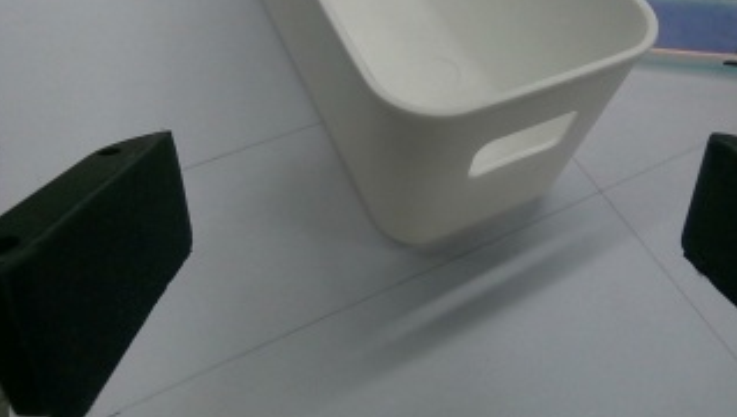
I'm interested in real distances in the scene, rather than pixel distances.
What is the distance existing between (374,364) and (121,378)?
0.092 metres

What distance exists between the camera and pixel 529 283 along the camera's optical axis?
207 millimetres

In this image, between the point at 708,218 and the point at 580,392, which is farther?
the point at 580,392

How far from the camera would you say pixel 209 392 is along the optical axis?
18.8cm

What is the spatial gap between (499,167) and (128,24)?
23.3 cm

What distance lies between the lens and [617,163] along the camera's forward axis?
236mm

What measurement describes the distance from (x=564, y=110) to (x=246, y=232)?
13.9 cm

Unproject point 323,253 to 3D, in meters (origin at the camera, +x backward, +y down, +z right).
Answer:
(-0.216, 0.019, -0.019)

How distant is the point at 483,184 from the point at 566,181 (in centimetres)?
7.3

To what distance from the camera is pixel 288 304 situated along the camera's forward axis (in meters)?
0.205

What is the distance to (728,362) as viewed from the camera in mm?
188

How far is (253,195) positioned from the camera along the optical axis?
9.09 inches

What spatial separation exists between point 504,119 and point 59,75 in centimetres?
24.1

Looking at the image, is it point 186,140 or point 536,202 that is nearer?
point 536,202

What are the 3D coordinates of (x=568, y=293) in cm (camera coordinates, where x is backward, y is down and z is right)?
(-20.4, 3.5, 8.3)

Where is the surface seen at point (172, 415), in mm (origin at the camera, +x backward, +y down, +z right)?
(-184, 73, -69)

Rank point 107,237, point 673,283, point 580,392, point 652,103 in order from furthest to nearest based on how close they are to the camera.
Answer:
point 652,103 > point 673,283 > point 580,392 > point 107,237

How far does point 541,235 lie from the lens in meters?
0.218

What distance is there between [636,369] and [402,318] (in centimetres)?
9.2

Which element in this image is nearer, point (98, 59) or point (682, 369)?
point (682, 369)

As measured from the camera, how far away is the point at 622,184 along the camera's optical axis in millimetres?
230

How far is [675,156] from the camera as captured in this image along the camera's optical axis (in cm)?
23.8

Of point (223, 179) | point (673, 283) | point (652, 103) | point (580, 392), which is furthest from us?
point (652, 103)
